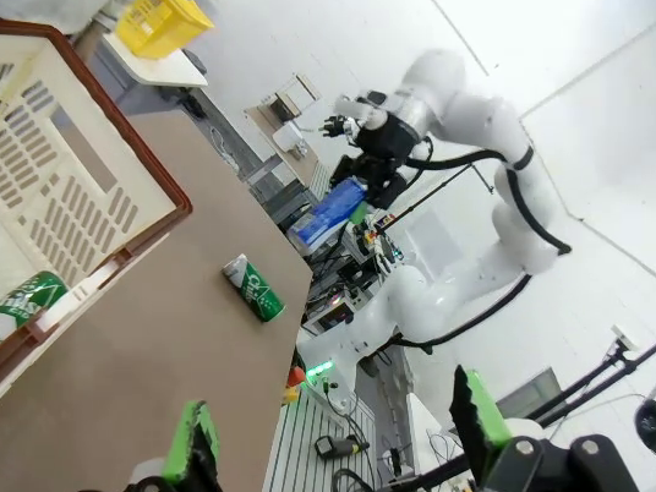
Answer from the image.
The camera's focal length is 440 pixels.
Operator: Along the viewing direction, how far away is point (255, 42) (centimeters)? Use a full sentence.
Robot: Relative to the camera, point (255, 42) sits at a depth of 407.0 cm.
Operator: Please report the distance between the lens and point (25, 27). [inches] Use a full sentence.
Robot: The estimated depth of point (25, 27) from the camera is 11.9 in.
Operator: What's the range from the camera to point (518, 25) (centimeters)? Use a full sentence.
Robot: Point (518, 25) appears at a camera distance of 373.7 cm.
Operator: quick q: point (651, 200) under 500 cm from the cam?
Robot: Yes
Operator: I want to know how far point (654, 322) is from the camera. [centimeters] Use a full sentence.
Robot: Measured from the camera, point (654, 322) is 269.6 cm away.
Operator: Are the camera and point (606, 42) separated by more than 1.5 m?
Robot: Yes
